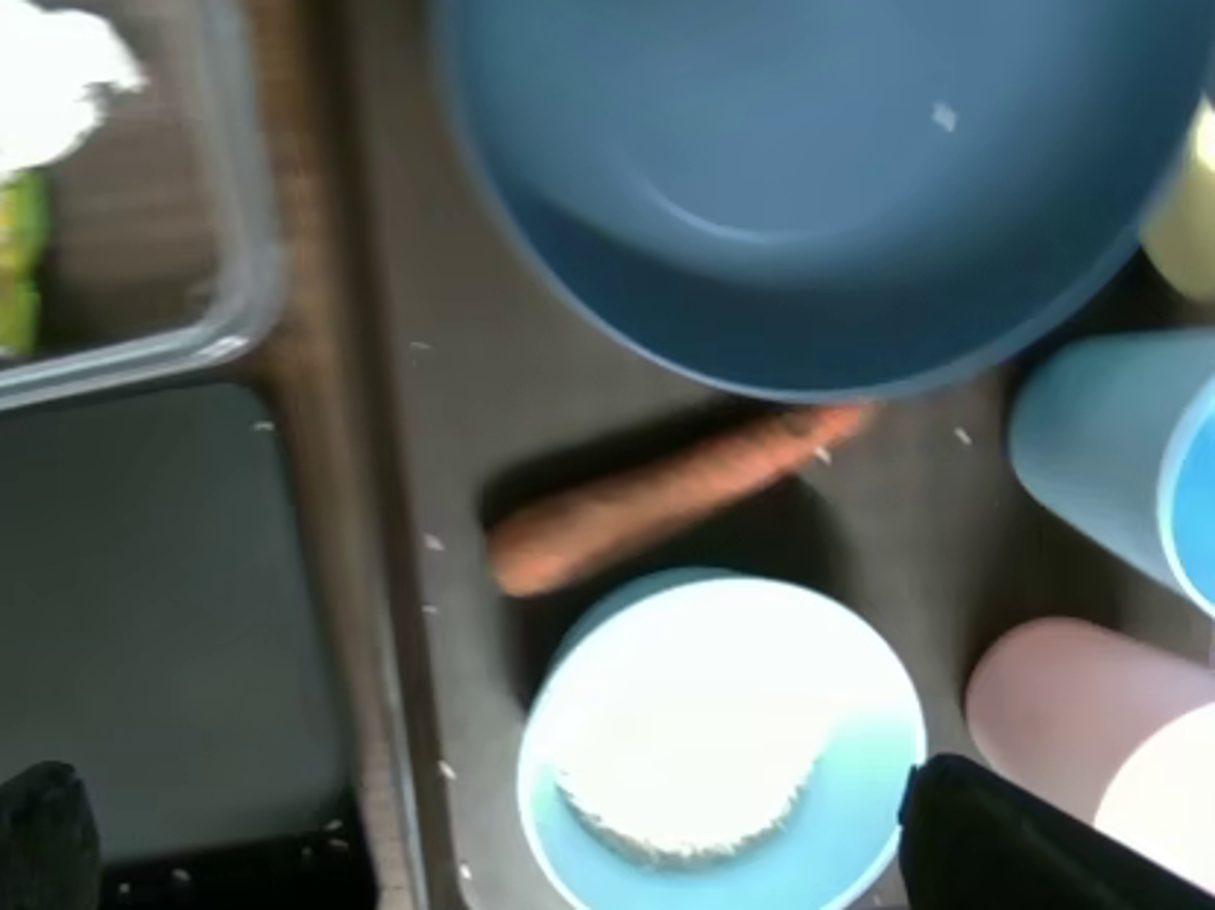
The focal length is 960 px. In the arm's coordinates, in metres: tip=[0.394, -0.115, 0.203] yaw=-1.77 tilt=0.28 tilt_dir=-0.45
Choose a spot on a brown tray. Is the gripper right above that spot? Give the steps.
Brown tray: pixel (519, 402)
Where the gripper would land: (439, 458)
Error right in the picture ~ 0.025 m
Error up in the picture ~ 0.018 m
Picture right, in the arm's axes = (cos(yaw), sin(yaw)) = (cos(-1.77), sin(-1.77)) = (-0.198, -0.980)
Picture up, in the arm's axes = (-sin(yaw), cos(yaw)) = (0.980, -0.198)
Move = error right * picture right + error up * picture up = 0.025 * (-0.198, -0.980) + 0.018 * (0.980, -0.198) = (0.013, -0.028) m
Goal = tip + move = (0.394, -0.115) + (0.013, -0.028) = (0.407, -0.143) m
Distance to move = sqrt(0.013**2 + (-0.028)**2) = 0.031 m
Lined up (within 0.02 m)? 0.031 >= 0.02, so no
